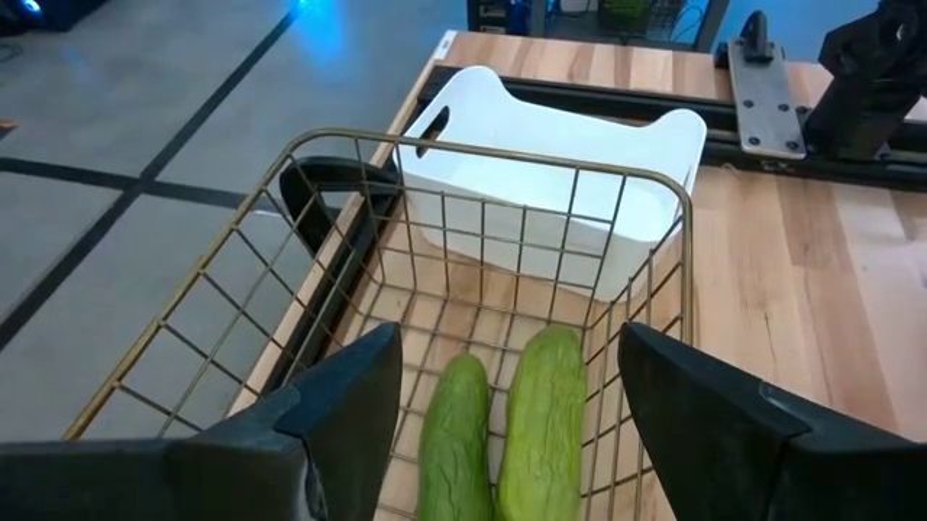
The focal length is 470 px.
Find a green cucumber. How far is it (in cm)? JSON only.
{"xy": [455, 497], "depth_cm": 23.4}
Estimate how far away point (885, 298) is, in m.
0.330
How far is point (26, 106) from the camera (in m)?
2.060
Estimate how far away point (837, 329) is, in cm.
31.8
